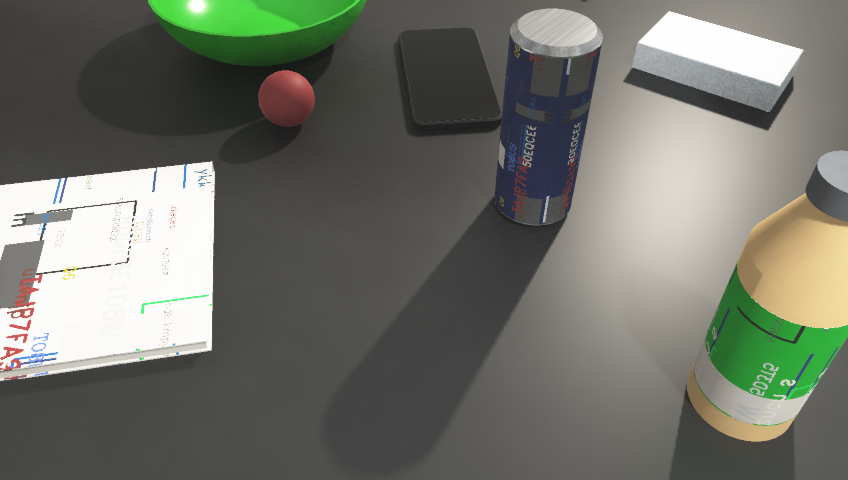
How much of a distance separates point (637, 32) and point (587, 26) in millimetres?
300

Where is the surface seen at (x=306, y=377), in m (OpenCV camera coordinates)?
(-0.065, 0.076, 0.404)

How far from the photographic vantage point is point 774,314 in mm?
318

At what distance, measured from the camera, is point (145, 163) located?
21.28 inches

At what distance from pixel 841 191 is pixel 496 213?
0.247m

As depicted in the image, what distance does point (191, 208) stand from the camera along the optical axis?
0.490 meters

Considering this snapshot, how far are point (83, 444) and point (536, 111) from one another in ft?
1.000

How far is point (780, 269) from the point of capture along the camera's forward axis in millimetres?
308

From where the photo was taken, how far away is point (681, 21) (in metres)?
0.650

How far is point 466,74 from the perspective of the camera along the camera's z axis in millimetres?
616

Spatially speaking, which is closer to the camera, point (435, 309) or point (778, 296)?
point (778, 296)

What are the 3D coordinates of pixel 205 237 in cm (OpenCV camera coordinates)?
(-14.1, -0.2, 47.0)

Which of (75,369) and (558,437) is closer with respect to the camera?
(558,437)

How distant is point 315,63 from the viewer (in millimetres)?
644

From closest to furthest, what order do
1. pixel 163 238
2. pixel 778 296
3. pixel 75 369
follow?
pixel 778 296 → pixel 75 369 → pixel 163 238

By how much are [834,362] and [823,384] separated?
0.063 feet

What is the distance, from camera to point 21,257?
0.456 meters
